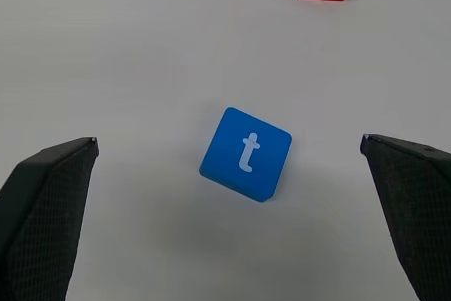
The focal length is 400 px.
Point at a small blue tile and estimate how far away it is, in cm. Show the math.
Pixel: (246, 157)
Endpoints: (213, 139), (281, 170)
Apparent size = √((281 − 213)² + (170 − 139)²) = 75 px
Real size ≈ 3.2 cm
Depth = focal length × real size ÷ apparent size = 400 × 3.2 ÷ 75 = 17.1 cm
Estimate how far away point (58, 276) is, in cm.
7.6
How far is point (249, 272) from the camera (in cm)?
15.2
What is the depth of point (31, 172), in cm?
7.3
